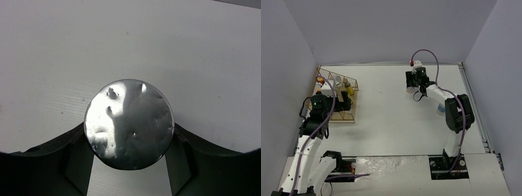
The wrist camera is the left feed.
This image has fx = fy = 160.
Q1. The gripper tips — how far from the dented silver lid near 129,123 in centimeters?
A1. About 5.3 cm

